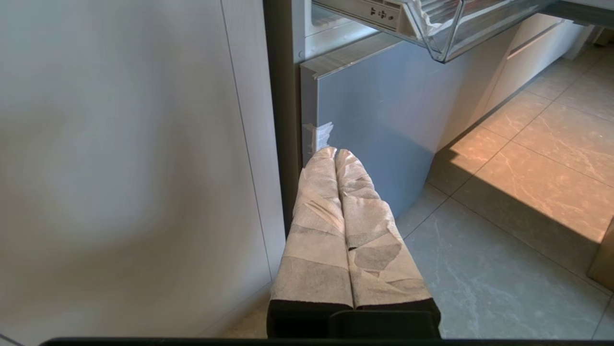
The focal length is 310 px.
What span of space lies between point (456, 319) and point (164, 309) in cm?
86.4

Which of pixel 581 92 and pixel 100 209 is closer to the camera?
pixel 100 209

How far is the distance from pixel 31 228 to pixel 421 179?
1108 millimetres

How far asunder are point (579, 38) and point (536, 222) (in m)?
1.785

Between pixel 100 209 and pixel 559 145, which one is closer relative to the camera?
pixel 100 209

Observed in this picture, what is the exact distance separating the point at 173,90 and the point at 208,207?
25.9 cm

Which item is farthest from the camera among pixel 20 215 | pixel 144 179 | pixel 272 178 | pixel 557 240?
pixel 557 240

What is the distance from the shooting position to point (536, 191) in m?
1.375

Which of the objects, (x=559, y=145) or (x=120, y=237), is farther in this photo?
(x=559, y=145)

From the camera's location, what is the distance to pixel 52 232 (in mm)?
451

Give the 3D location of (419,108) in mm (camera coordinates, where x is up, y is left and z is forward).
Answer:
(170, -306, 842)

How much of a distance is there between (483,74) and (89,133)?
1.356m

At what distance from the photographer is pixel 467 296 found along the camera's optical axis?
1.050 metres

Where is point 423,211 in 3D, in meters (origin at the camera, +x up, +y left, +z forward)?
(-0.155, -0.491, 1.302)

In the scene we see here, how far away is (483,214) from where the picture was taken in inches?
50.79

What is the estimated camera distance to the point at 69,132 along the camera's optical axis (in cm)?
39.4

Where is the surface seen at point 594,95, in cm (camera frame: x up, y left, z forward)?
(45.7, -173.7, 189.3)

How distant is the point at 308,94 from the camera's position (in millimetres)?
555

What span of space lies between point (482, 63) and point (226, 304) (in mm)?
1224

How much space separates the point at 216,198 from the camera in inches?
24.75

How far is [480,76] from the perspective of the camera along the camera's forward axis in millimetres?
1263

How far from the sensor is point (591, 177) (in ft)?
4.708

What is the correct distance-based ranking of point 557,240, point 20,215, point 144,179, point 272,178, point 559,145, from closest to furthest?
point 20,215, point 144,179, point 272,178, point 557,240, point 559,145
